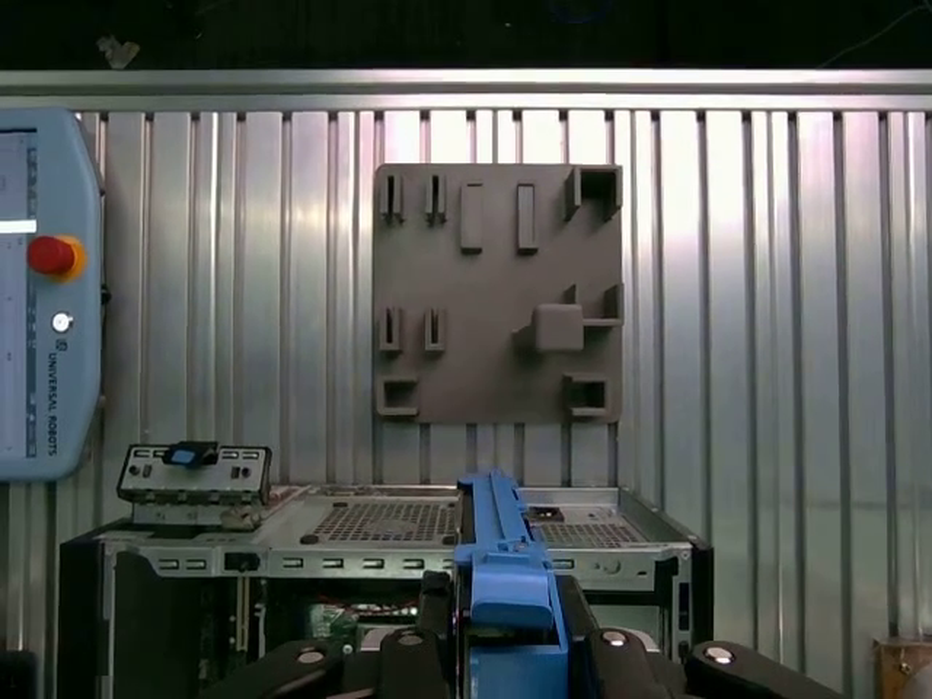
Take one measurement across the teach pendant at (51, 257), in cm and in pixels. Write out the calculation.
Actual size ≈ 29.2 cm
Opposite edges: (51, 108), (51, 479)
Apparent size = 479 − 108 = 371 px
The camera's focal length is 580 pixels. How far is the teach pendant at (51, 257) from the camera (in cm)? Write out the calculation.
Depth = focal length × actual size ÷ apparent size = 580 × 29.2 ÷ 371 = 45.6 cm
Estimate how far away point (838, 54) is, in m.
1.33
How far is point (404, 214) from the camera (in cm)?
47.8
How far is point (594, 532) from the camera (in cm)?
37.1
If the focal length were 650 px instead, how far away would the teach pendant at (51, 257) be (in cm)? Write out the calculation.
Depth = focal length × actual size ÷ apparent size = 650 × 29.2 ÷ 371 = 51.2 cm
